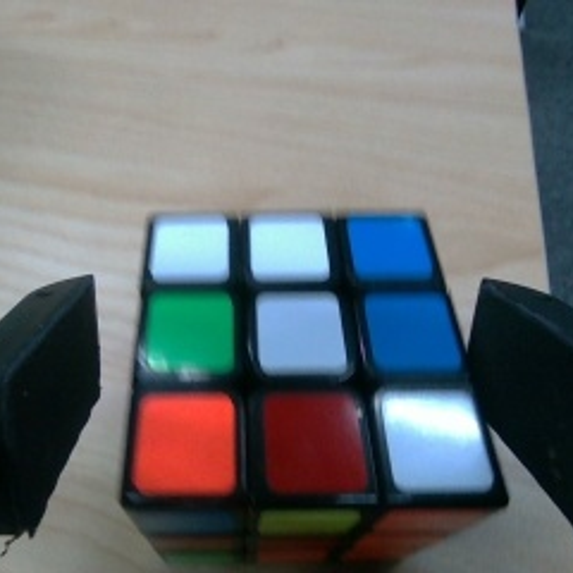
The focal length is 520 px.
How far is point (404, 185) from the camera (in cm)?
18.7
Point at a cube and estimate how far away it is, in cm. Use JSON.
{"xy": [299, 359], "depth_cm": 8.5}
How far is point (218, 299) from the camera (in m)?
0.092
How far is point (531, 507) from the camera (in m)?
0.124
